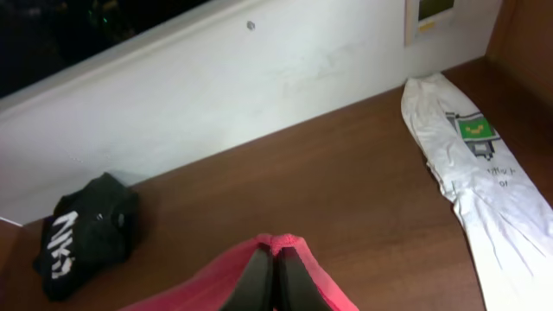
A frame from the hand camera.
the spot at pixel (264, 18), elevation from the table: 13 in
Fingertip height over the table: 20 in
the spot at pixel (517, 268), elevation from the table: 0 in
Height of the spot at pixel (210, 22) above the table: 15 in
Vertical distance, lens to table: 24 in
